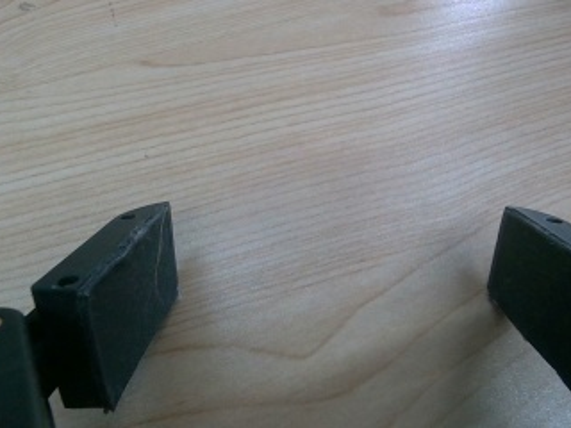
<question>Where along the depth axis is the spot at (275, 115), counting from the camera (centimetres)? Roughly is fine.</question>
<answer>13 centimetres.</answer>
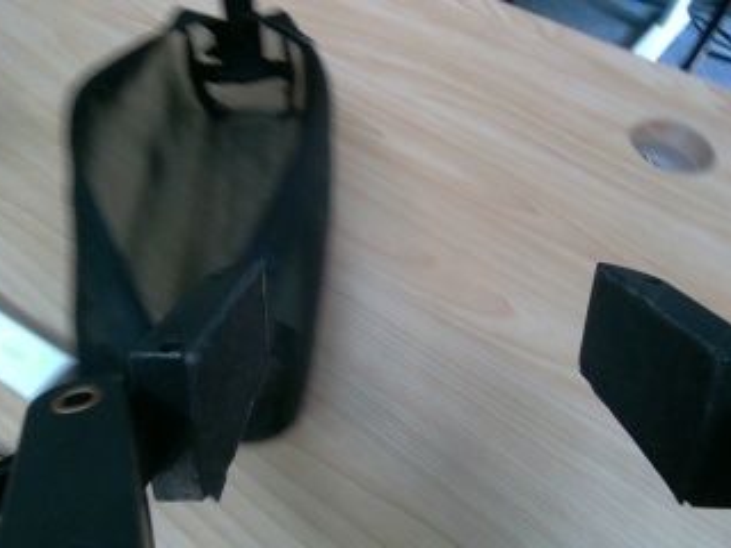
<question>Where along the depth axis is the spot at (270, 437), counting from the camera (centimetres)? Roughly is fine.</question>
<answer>19 centimetres.</answer>
